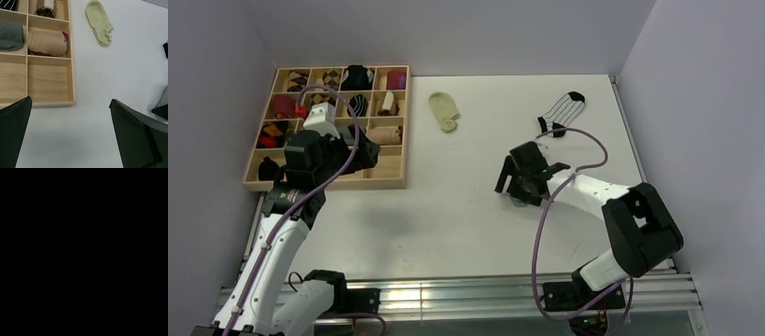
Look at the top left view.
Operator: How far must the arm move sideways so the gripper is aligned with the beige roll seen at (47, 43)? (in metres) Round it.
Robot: left by 0.07
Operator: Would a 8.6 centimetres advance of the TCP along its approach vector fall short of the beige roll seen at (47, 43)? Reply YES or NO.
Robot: YES
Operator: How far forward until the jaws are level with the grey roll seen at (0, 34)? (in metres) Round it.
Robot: 0.20
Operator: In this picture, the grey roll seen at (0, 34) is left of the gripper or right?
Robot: left
